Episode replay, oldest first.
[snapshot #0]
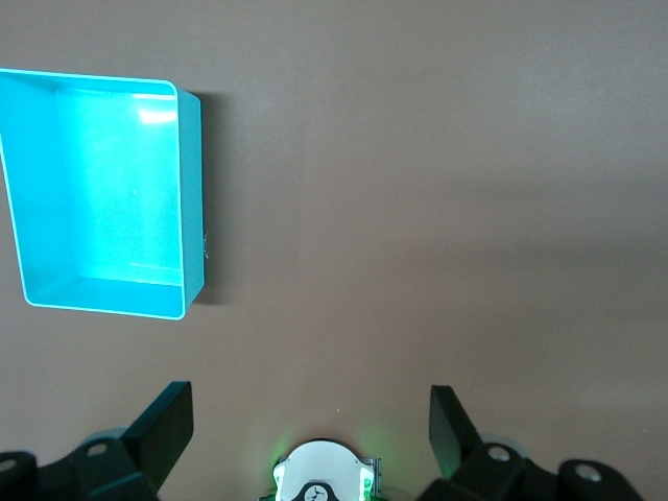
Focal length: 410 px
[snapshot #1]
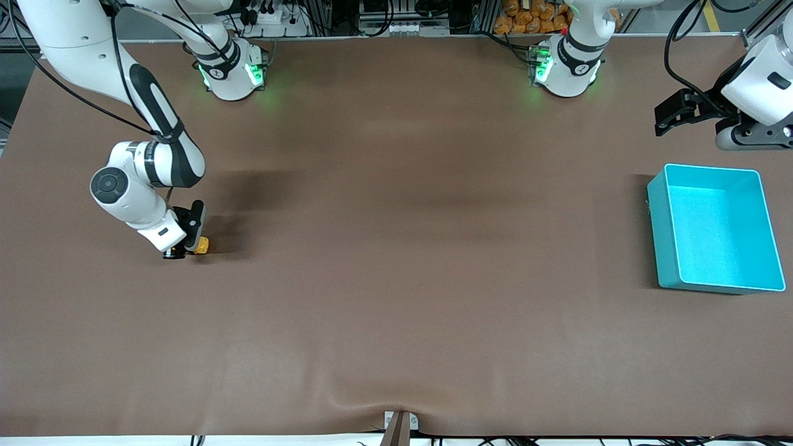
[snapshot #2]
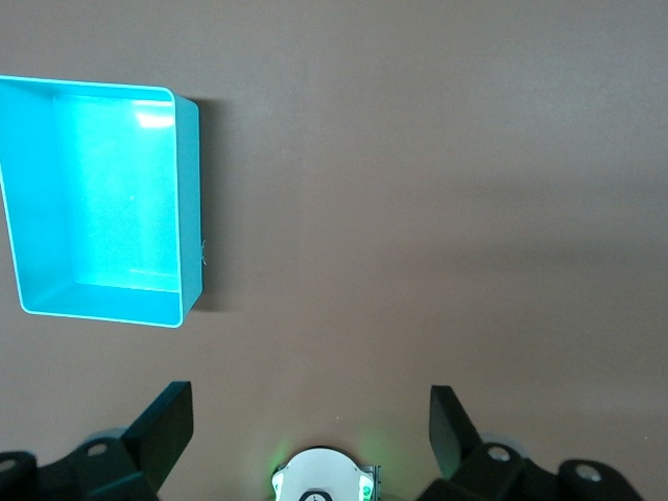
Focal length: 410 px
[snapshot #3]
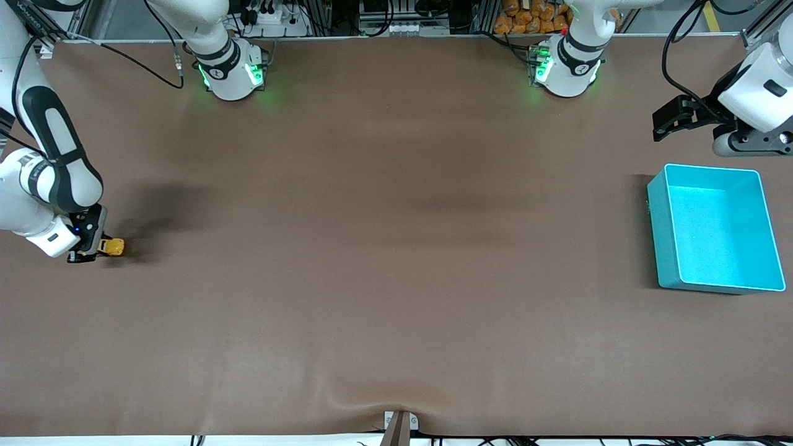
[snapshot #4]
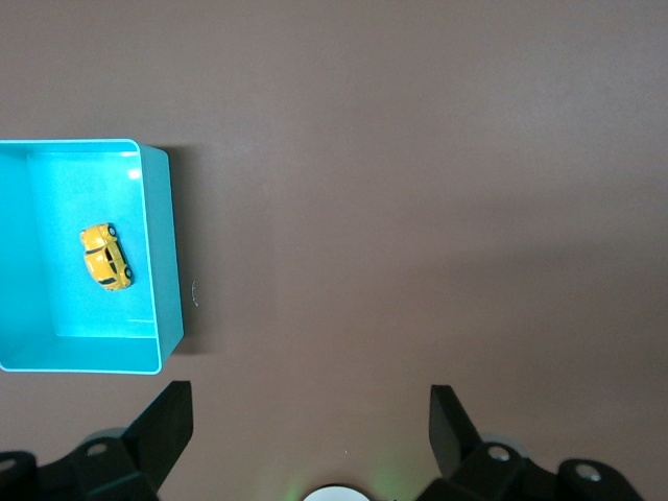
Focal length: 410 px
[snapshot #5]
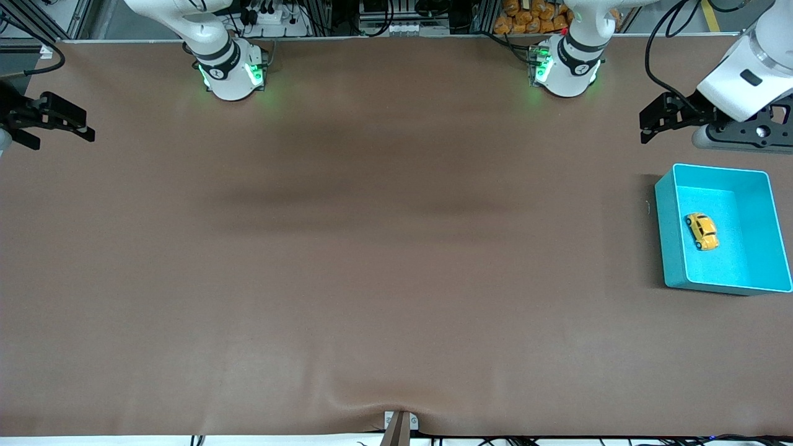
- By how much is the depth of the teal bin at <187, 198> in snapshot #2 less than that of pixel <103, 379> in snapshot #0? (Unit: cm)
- 16.5 cm
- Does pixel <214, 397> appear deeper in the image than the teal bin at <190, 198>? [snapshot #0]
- Yep
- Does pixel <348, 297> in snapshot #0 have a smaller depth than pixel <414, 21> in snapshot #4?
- Nope
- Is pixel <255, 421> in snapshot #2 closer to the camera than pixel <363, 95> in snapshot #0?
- Nope
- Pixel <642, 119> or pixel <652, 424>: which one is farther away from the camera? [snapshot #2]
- Pixel <652, 424>
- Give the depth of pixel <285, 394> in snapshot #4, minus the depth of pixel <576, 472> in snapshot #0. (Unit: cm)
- 57.5 cm
